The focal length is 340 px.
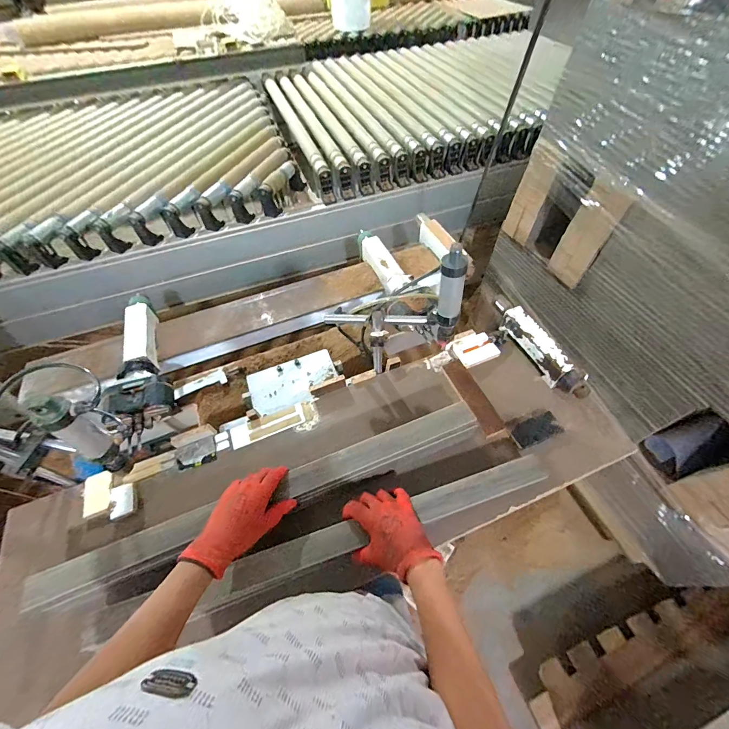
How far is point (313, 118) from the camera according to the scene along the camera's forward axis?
1525 millimetres

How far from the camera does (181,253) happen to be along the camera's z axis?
1.26 meters

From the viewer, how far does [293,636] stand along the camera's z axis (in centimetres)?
31.6

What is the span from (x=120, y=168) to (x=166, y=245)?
380mm

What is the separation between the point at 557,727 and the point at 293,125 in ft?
7.65

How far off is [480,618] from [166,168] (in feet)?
6.42

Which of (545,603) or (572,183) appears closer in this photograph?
(572,183)

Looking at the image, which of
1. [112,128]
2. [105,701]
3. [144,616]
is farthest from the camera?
[112,128]

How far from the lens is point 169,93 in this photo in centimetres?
164.4

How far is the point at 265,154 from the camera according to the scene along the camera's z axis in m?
1.25

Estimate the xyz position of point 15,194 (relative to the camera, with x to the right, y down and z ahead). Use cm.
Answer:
(-121.3, -59.3, 117.7)

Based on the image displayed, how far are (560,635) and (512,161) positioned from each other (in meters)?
1.88

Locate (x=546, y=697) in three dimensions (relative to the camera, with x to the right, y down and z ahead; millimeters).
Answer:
(540, 991, 1006)

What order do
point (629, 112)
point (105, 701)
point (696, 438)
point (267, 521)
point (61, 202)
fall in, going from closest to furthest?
point (105, 701) → point (267, 521) → point (629, 112) → point (696, 438) → point (61, 202)

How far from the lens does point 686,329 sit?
916mm

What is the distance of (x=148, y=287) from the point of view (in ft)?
4.26

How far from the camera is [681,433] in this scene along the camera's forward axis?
1.02 metres

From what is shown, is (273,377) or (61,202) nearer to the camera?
(273,377)

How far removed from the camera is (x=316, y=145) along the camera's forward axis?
135.1 centimetres

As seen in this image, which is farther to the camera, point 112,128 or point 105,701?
point 112,128

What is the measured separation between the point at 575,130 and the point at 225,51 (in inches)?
69.97

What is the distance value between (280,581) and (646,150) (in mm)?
1212

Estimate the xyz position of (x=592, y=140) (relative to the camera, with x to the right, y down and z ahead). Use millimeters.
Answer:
(622, -610, 921)
